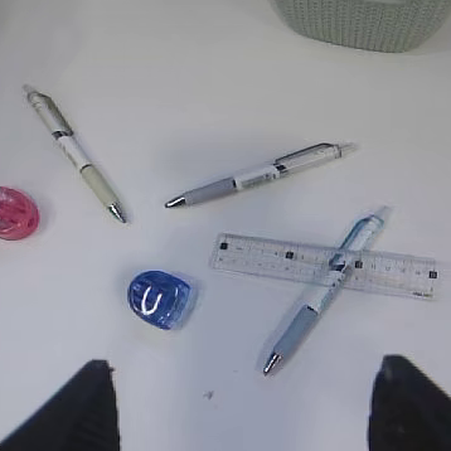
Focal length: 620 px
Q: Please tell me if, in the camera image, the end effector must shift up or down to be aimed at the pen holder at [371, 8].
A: Up.
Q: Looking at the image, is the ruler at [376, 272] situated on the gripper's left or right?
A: Right.
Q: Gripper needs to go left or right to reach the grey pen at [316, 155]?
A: Right.
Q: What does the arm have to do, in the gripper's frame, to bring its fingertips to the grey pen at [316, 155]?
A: Right: 64 mm / down: 57 mm / forward: 349 mm.
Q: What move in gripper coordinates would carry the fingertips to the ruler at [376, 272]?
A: Right: 100 mm / down: 121 mm / forward: 281 mm.
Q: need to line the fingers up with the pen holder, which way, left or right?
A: Right.
